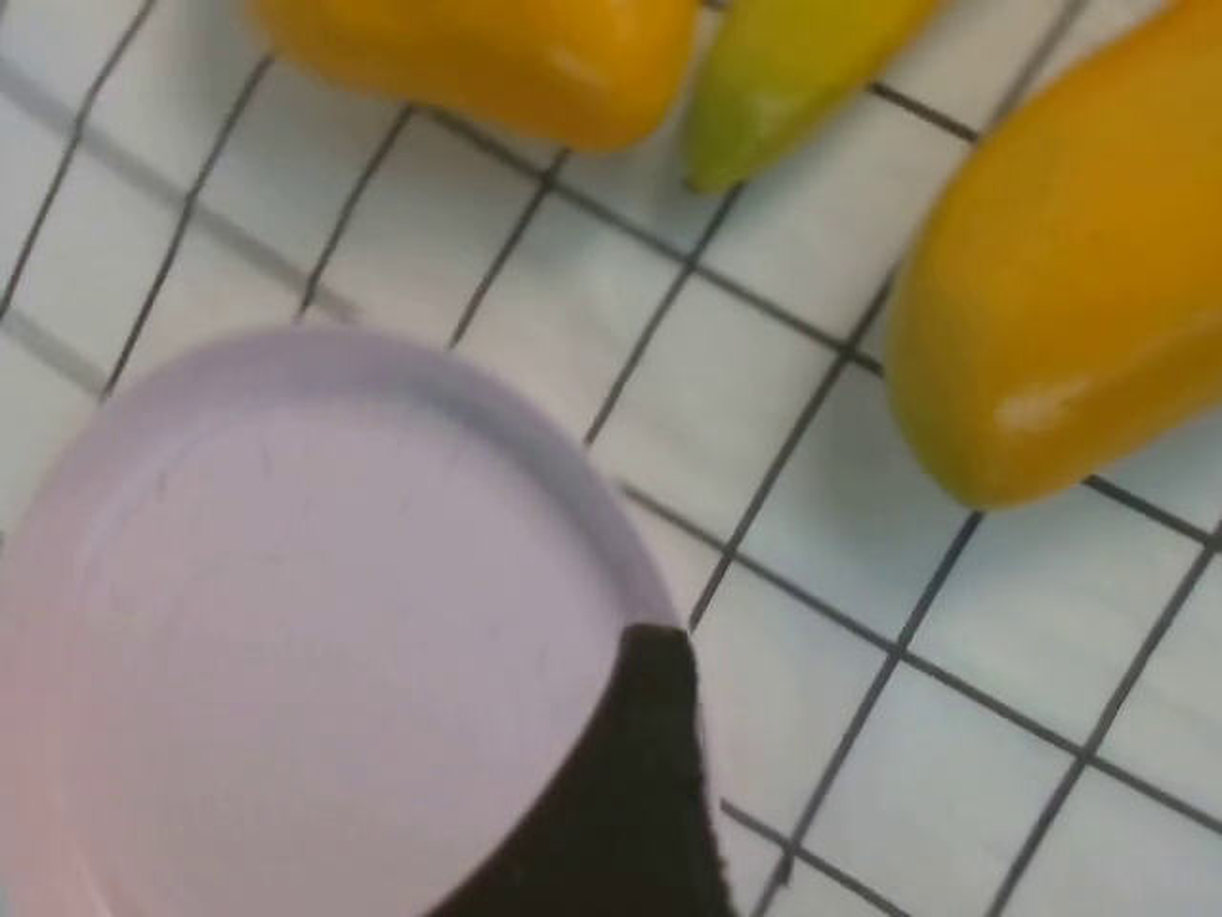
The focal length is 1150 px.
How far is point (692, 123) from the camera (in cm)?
23.1
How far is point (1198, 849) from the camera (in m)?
0.216
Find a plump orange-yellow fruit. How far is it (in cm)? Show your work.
Position in the image: (1058, 316)
Endpoints: (1054, 85), (1054, 490)
Apparent size = 490 - 85 = 405 px
Actual size ≈ 7.0 cm
Depth = focal length · actual size / apparent size = 1150 · 7.0 / 405 = 19.9 cm
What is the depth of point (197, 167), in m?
0.289
